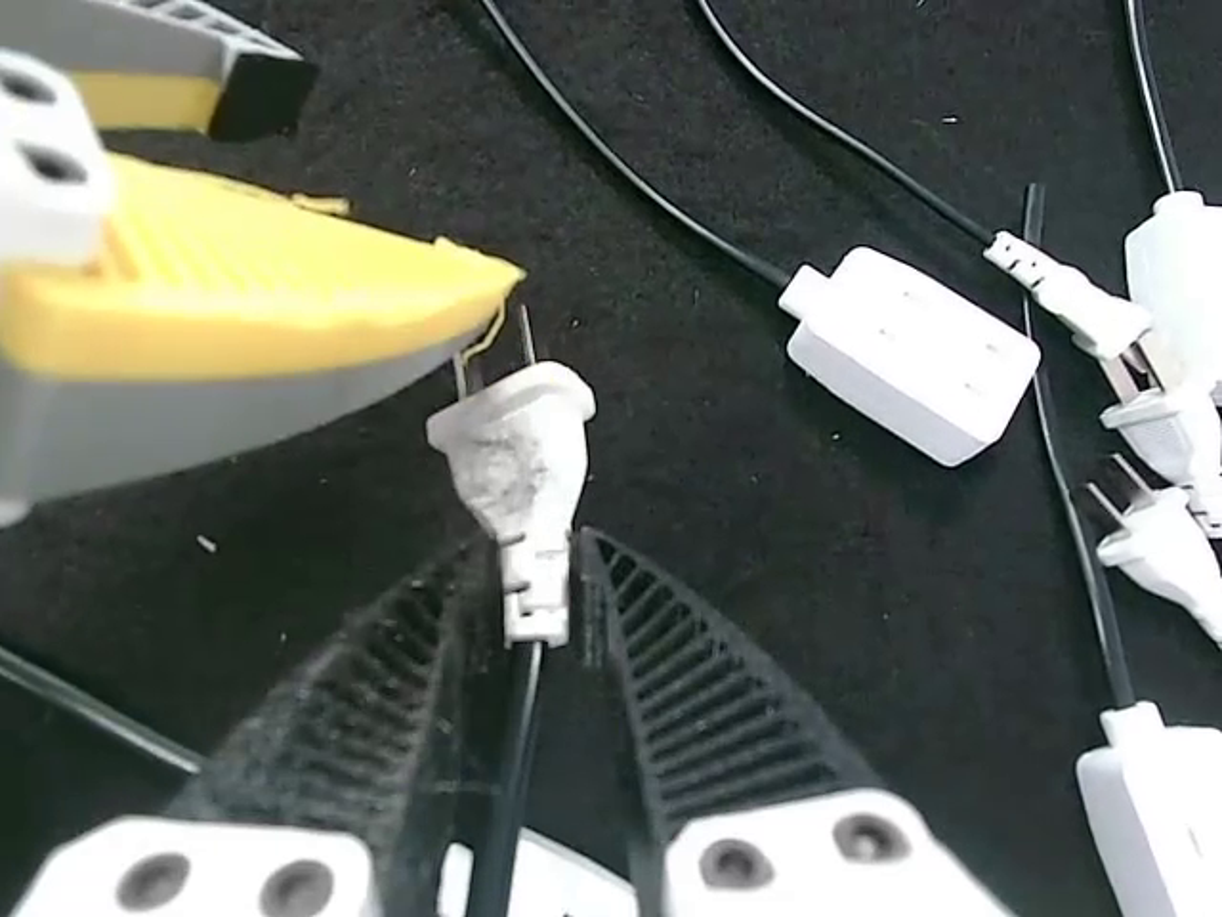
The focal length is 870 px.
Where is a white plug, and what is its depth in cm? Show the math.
Pixel: (898, 344)
Opposite edges: (793, 279), (1011, 418)
Size in the image = √((1011 - 793)² + (418 - 279)²) = 259 px
Actual size ≈ 5.5 cm
Distance = focal length · actual size / size in the image = 870 · 5.5 / 259 = 18.5 cm
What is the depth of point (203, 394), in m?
0.08
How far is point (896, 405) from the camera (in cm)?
19.1
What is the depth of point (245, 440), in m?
0.09
